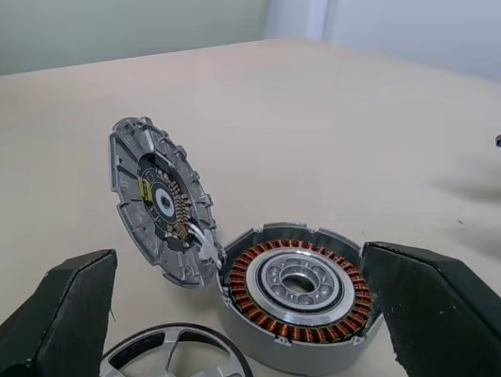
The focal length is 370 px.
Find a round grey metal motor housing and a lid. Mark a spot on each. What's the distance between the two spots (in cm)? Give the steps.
Round grey metal motor housing: at (306, 359), depth ≈ 17.0 cm
Lid: at (164, 208), depth ≈ 18.5 cm
Difference across the image ≈ 9.6 cm
Depth difference = 18.5 − 17.0 = 1.5 cm
Straight-line distance = √(difference across the image² + depth difference²) = √(9.6² + 1.5²) = 9.7 cm
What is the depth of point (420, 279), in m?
0.078
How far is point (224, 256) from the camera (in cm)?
20.9
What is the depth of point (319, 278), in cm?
20.2
